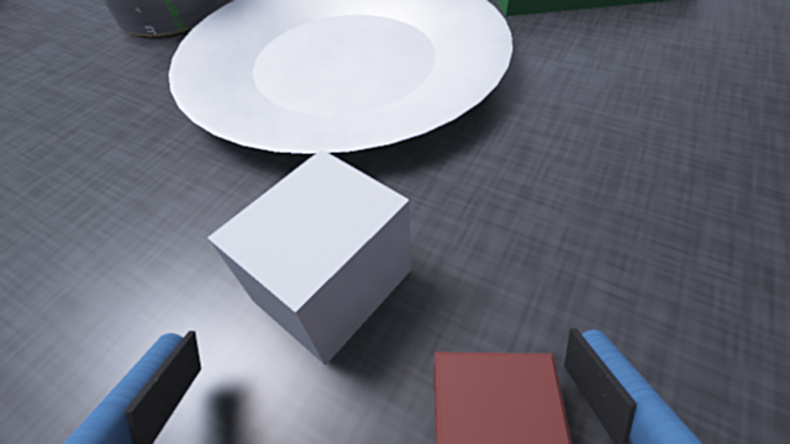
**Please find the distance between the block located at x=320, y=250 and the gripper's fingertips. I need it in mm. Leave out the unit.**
35

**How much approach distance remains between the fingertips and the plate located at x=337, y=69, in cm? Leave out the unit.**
13.8

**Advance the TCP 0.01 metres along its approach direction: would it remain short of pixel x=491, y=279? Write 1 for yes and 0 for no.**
1

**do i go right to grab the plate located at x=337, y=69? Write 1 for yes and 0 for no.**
0

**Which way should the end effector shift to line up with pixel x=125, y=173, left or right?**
left

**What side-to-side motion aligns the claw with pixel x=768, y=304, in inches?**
right: 4.9

